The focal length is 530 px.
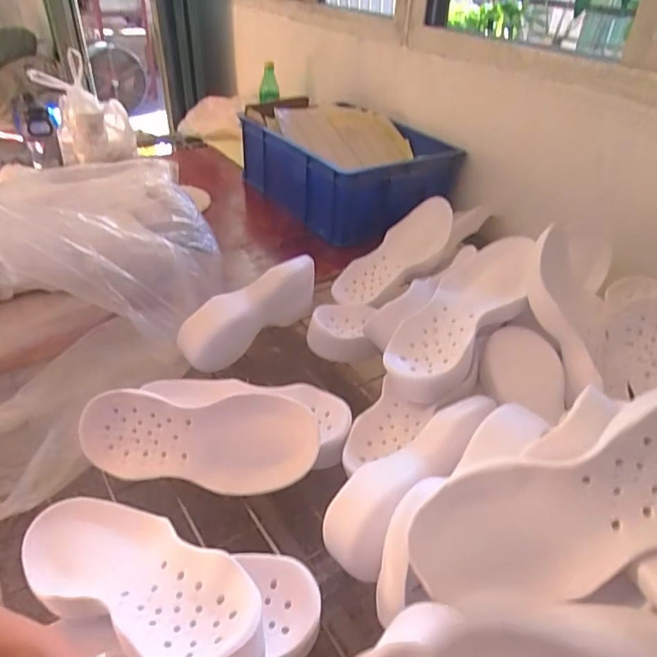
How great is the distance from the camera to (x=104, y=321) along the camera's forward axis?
836 mm

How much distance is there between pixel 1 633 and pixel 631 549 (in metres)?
0.426

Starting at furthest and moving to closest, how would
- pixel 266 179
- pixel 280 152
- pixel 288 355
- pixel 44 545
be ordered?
pixel 266 179
pixel 280 152
pixel 288 355
pixel 44 545

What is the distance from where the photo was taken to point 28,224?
2.479ft

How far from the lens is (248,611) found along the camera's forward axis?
436 mm

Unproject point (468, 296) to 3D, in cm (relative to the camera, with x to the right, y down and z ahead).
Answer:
(20.1, -4.5, 75.8)

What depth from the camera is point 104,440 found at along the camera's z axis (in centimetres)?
67.0

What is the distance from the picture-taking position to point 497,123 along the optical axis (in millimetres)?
1198

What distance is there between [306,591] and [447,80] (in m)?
1.147

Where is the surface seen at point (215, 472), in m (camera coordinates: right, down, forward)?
(-0.136, 0.174, 0.637)

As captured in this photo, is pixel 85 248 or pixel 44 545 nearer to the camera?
pixel 44 545

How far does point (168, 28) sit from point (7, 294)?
1917 millimetres

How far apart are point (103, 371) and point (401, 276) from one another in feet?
1.738

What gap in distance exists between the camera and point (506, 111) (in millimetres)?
1139

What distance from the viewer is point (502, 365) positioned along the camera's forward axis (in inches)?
29.61

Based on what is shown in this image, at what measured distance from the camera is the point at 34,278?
79.8cm

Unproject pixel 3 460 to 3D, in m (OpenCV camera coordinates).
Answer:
(-0.414, 0.168, 0.673)

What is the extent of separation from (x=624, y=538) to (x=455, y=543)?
12.7 centimetres

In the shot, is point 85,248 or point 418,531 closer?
point 418,531

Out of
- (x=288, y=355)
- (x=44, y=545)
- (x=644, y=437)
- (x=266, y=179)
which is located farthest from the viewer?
(x=266, y=179)

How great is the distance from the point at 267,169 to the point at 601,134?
2.407 feet

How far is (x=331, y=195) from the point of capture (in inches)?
44.65

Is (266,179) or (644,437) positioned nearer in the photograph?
(644,437)
